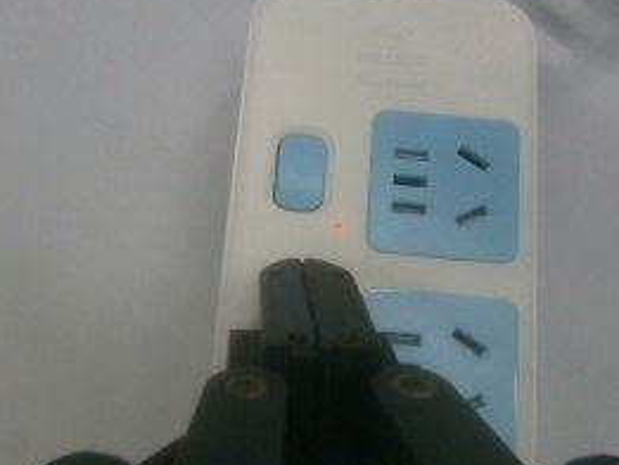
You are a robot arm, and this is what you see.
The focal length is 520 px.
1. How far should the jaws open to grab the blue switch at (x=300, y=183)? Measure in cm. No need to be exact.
Somewhere near 1 cm.
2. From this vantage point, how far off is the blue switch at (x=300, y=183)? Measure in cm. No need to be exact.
12 cm or so.
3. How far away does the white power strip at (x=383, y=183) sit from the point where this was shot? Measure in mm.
Around 117 mm.
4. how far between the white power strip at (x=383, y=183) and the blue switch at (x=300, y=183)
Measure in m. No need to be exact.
Roughly 0.02 m.
